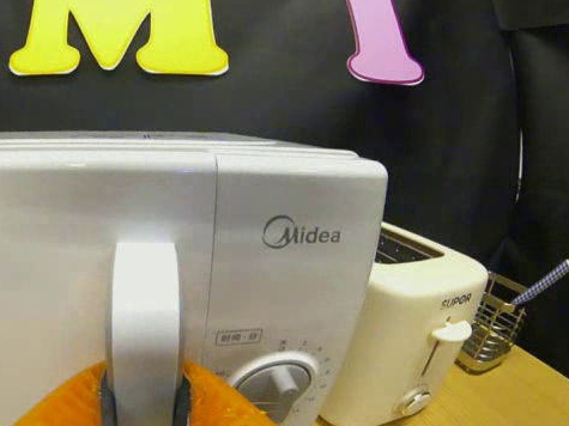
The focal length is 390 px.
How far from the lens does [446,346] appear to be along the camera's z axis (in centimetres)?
25.1

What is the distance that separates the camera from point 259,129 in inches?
22.17

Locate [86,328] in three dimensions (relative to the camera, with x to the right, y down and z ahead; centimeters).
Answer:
(-6.9, 5.0, 12.1)

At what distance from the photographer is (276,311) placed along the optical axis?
0.486 ft

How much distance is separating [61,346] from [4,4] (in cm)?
59.1

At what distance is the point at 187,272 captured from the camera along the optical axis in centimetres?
12.9

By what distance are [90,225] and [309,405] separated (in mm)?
149

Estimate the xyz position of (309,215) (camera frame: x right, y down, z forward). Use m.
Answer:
(0.009, 0.001, 0.141)

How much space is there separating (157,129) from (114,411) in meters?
0.49

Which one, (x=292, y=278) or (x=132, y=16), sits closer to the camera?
(x=292, y=278)

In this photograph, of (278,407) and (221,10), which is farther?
(221,10)

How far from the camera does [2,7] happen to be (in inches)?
14.94

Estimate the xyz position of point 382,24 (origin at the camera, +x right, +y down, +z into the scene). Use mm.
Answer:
(208, -371, 608)

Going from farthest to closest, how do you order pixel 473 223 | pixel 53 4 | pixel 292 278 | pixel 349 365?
pixel 473 223
pixel 53 4
pixel 349 365
pixel 292 278

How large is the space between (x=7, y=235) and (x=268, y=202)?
0.09 meters

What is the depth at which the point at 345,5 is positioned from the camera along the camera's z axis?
58.4 cm

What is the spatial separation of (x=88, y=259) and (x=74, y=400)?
55 millimetres

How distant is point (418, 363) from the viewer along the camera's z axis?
0.25 m

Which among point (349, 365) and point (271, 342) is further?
point (349, 365)

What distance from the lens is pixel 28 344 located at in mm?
114

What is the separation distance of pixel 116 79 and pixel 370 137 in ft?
1.38

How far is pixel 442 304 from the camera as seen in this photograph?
0.782 ft

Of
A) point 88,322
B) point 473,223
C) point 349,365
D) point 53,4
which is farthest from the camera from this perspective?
point 473,223
